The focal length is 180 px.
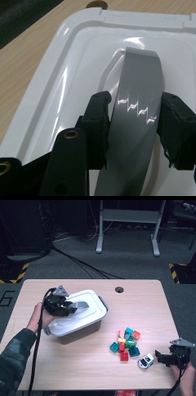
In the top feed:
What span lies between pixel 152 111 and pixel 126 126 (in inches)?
0.64

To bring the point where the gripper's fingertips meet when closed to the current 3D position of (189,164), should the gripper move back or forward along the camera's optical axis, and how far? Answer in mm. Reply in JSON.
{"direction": "back", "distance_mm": 35}

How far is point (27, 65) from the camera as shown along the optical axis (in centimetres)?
35.1

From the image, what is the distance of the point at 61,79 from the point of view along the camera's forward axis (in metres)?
0.210

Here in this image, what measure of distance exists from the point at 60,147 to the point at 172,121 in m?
0.051

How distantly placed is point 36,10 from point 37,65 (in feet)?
4.464

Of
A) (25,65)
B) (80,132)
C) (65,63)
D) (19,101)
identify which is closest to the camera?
(80,132)

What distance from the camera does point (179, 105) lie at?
0.085 m

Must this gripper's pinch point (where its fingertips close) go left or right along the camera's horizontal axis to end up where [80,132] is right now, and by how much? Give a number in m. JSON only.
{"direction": "left", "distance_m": 0.030}

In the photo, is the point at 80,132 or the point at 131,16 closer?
the point at 80,132

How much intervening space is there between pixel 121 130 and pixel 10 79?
0.999ft

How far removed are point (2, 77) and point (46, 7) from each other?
1353 millimetres

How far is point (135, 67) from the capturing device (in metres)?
0.117

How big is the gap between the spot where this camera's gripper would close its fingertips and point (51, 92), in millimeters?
118

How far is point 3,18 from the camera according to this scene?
148.2cm

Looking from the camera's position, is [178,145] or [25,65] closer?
[178,145]

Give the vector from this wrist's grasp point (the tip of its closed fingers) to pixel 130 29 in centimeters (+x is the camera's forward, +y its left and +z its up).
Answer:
(11.1, -1.9, 9.4)

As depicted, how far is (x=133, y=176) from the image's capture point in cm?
8.8

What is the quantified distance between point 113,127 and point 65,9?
396 millimetres

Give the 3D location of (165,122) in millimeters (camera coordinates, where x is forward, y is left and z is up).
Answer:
(88, -35, -13)

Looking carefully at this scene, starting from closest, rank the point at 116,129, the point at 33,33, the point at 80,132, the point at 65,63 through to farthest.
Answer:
1. the point at 80,132
2. the point at 116,129
3. the point at 65,63
4. the point at 33,33

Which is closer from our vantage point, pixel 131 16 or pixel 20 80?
pixel 131 16

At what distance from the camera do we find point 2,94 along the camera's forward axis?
1.069 ft

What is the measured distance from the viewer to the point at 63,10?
0.413 metres

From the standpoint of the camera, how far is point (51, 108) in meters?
0.196

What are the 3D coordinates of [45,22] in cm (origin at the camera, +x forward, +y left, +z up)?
(40.1, 11.3, 16.5)

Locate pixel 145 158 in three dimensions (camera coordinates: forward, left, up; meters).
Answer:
(0.089, -0.025, -0.031)
